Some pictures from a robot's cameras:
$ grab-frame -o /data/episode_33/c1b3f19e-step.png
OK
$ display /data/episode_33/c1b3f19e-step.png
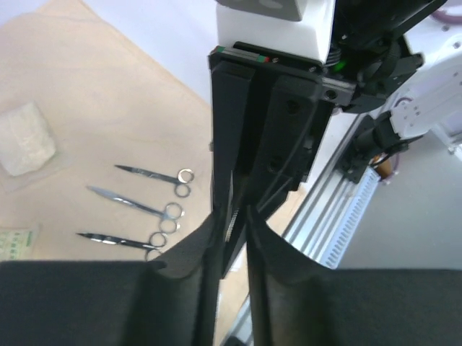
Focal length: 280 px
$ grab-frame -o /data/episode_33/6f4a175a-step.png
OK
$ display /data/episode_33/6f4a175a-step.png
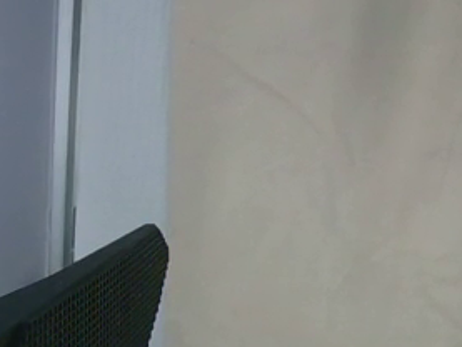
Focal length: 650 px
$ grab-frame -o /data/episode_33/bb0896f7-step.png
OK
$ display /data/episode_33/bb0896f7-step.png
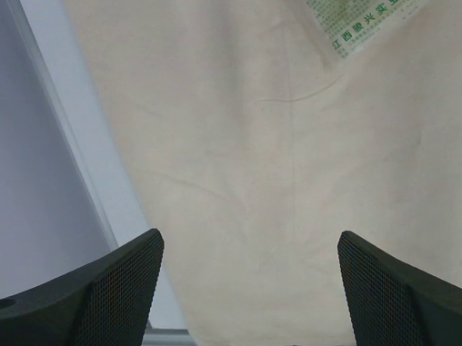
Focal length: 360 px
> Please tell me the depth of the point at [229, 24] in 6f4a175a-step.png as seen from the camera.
31.6 centimetres
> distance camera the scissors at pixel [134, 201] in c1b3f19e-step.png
46.5 centimetres
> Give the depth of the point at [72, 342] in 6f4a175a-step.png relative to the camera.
10.8 centimetres
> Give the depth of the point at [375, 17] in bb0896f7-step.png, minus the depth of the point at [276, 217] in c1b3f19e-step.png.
-35.2 centimetres
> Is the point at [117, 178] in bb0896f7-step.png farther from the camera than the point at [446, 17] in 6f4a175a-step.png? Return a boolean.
true
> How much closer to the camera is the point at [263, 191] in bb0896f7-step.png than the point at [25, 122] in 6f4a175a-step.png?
9.2 centimetres
